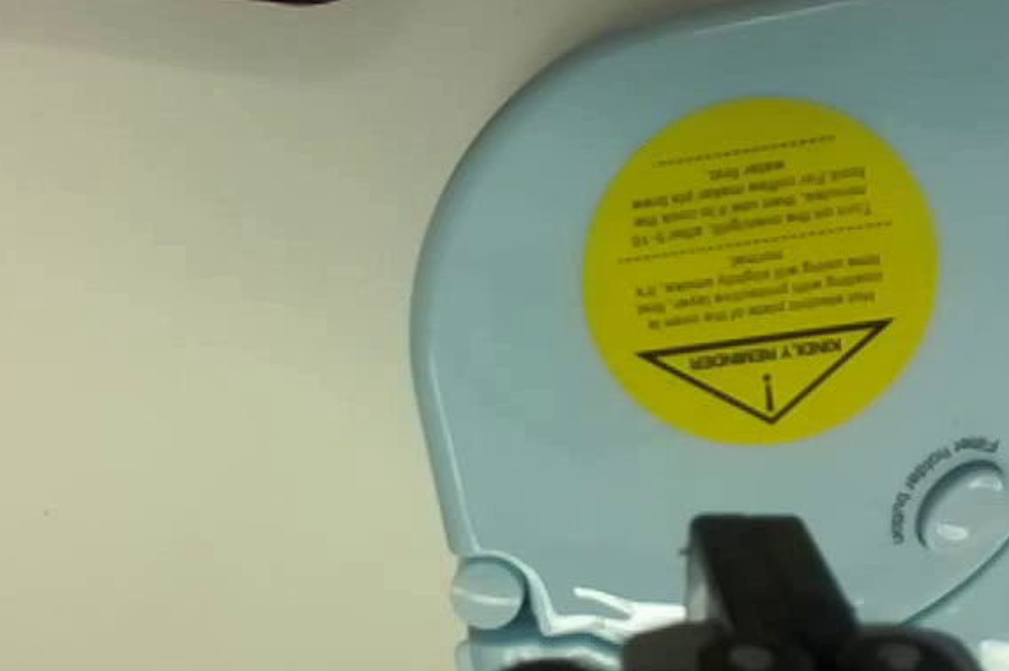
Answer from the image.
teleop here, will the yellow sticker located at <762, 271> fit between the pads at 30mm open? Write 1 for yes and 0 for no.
0
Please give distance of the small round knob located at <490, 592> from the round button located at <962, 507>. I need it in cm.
Best guess: 9.3cm.
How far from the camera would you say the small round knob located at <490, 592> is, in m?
It's 0.262m away.
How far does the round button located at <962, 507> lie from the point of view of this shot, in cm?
It's roughly 24.8cm from the lens.
